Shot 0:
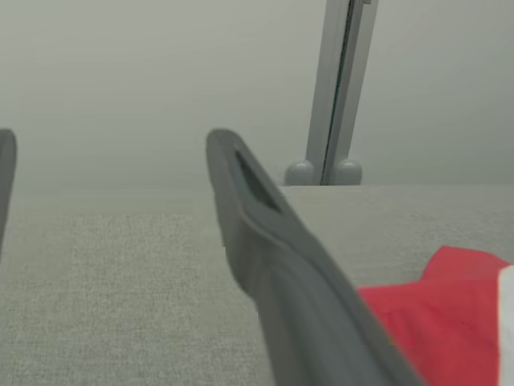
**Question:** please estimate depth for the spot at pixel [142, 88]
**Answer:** Approx. 65.8 centimetres.

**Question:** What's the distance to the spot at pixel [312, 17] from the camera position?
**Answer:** Approx. 65.8 centimetres.

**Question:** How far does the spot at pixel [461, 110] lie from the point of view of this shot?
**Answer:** Approx. 77.7 centimetres.

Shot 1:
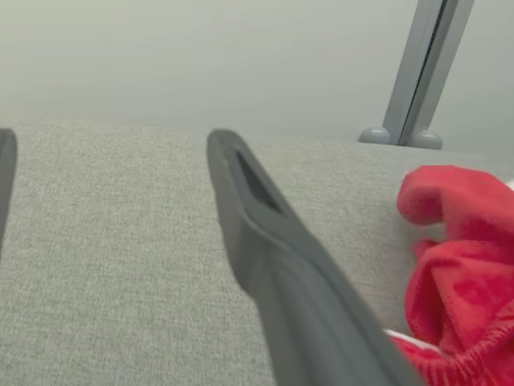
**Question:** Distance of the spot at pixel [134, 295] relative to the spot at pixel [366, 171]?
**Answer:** Approx. 21.5 centimetres.

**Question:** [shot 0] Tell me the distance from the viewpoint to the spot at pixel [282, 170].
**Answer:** Approx. 76.8 centimetres.

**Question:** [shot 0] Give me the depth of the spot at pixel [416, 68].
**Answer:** Approx. 72.9 centimetres.

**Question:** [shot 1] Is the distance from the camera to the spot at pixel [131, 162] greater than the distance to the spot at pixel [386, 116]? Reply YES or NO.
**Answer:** NO.

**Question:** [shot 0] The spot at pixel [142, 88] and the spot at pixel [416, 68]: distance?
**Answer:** Approx. 37.1 centimetres.

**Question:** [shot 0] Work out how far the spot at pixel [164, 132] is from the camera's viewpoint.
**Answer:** Approx. 69.8 centimetres.

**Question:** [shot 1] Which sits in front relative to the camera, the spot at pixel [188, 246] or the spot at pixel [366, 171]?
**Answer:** The spot at pixel [188, 246].

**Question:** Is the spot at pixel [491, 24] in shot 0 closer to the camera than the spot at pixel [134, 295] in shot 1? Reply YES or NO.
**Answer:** NO.

